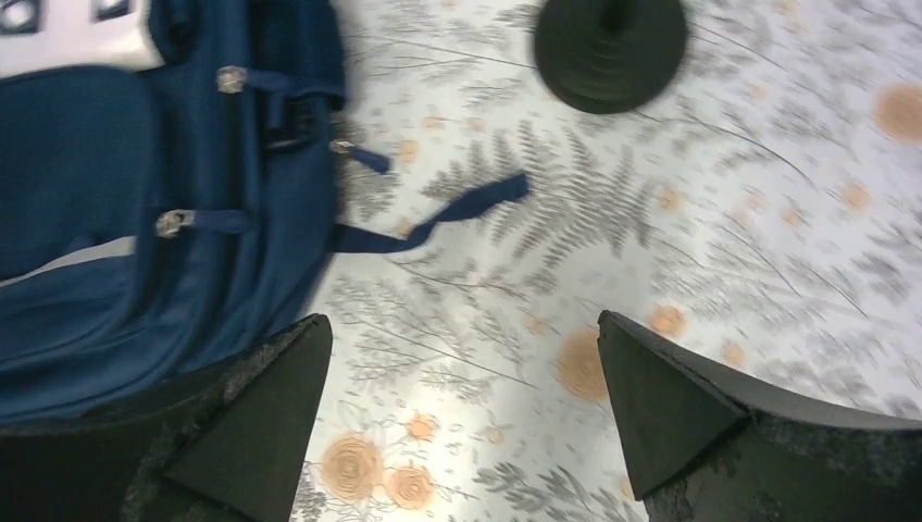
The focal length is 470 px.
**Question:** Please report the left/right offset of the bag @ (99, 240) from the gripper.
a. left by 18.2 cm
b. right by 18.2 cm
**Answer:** a.

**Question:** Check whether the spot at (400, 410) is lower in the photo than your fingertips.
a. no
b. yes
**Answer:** b.

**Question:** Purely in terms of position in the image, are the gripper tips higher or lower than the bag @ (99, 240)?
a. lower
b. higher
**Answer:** a.

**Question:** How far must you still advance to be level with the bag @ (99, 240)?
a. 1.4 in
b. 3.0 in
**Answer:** b.

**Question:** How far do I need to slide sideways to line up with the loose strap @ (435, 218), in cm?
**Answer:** left by 2.0 cm

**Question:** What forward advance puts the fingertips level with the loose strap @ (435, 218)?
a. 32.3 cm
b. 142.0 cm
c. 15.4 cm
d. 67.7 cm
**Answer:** c.

